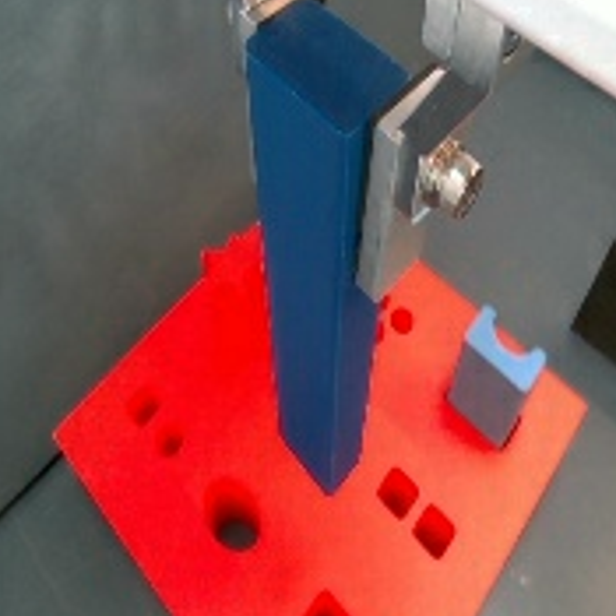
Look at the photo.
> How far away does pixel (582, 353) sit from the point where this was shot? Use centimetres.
About 41.1 centimetres
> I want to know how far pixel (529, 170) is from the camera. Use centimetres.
About 49.7 centimetres
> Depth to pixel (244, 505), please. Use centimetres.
About 32.8 centimetres
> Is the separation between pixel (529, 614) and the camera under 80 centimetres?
Yep
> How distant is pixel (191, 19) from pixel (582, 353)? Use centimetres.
About 34.6 centimetres
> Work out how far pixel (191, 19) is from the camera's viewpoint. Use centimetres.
About 41.2 centimetres
